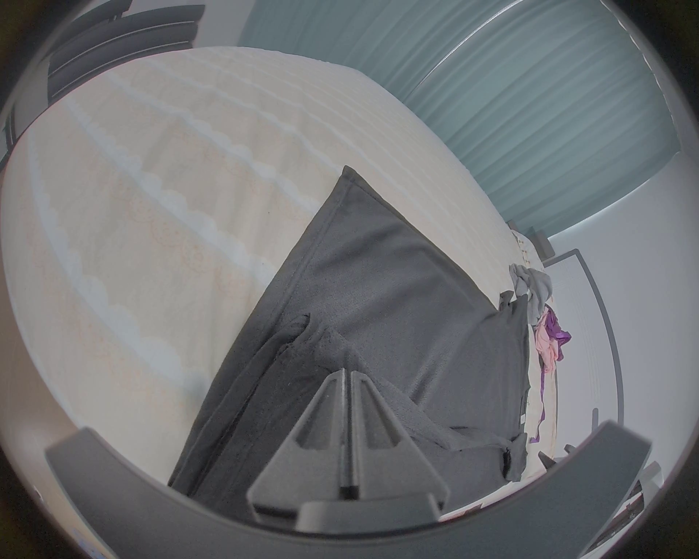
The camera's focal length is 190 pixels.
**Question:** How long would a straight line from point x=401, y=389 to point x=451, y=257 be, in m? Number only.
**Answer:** 0.219

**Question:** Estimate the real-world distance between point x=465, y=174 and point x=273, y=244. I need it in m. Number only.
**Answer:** 1.057

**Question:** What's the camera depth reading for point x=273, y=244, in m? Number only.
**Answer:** 0.128

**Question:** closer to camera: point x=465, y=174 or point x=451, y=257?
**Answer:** point x=451, y=257

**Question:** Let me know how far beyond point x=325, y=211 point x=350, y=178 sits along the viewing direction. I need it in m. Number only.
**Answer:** 0.034

